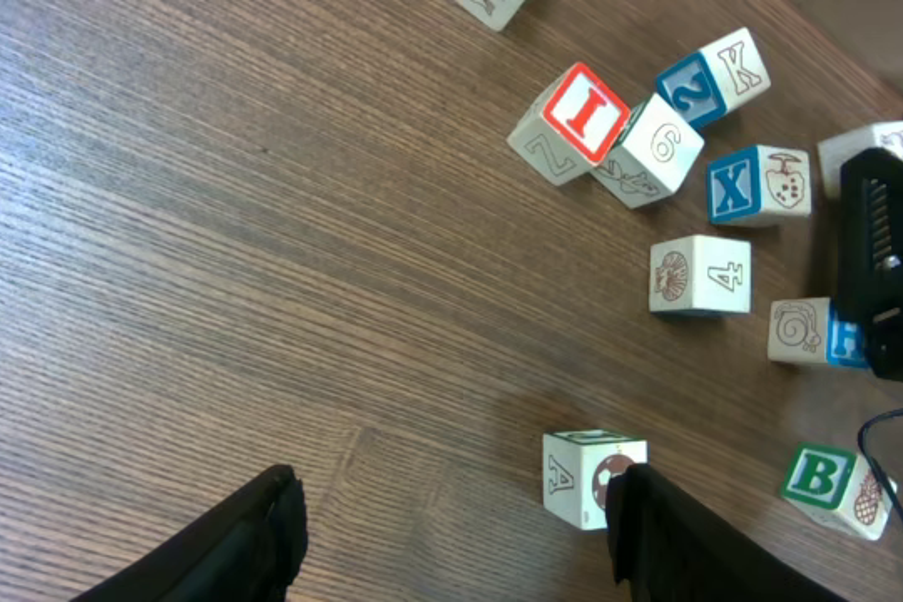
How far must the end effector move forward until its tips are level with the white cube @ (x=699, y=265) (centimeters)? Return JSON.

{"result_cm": 13.2}

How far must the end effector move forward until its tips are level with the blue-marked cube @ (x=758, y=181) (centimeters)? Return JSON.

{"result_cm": 16.1}

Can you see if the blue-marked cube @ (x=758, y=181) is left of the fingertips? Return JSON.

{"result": false}

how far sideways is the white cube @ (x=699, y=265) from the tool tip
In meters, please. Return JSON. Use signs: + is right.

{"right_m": 0.095}

